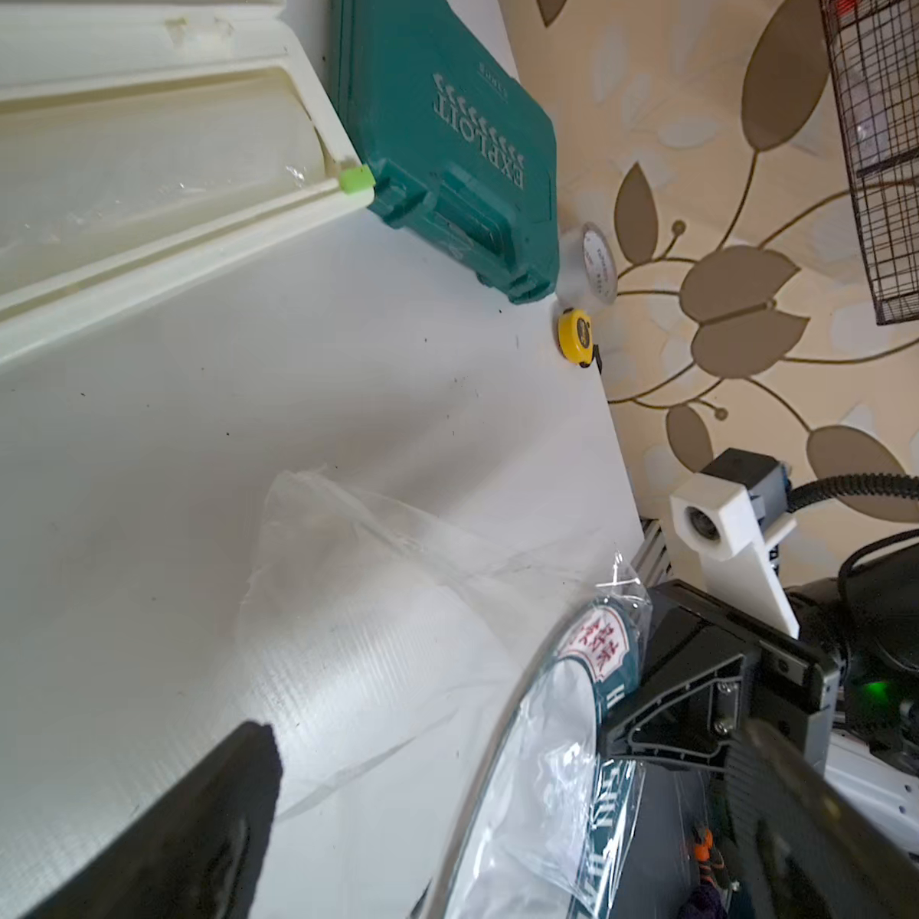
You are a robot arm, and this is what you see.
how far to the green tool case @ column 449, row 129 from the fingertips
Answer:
about 43.6 centimetres
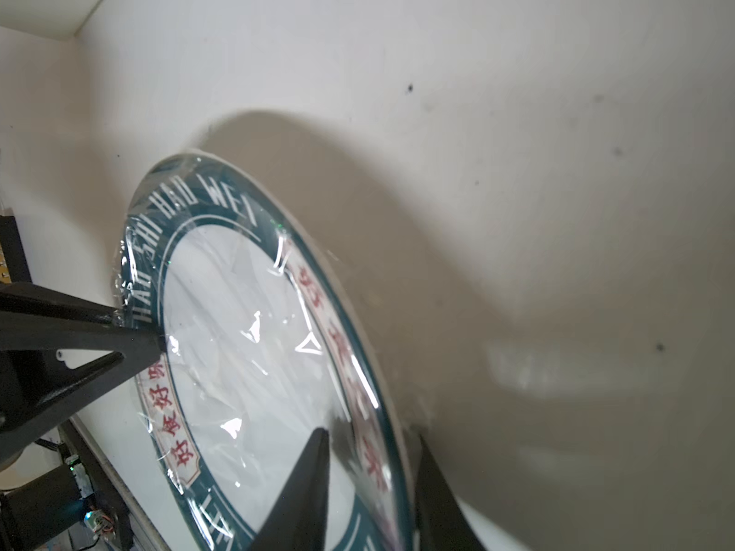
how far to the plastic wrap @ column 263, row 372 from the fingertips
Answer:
about 4.3 centimetres
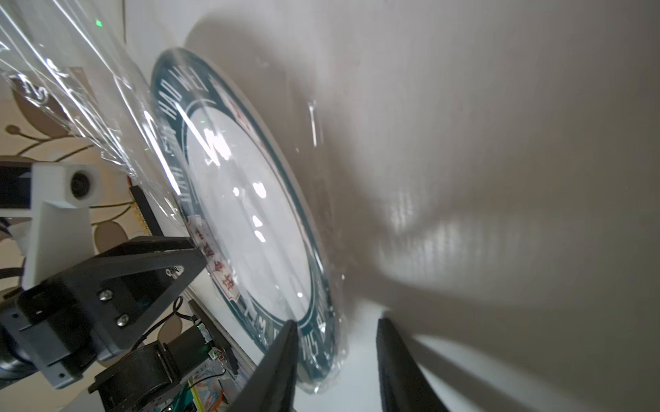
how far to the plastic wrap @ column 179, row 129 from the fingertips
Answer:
about 13.6 centimetres
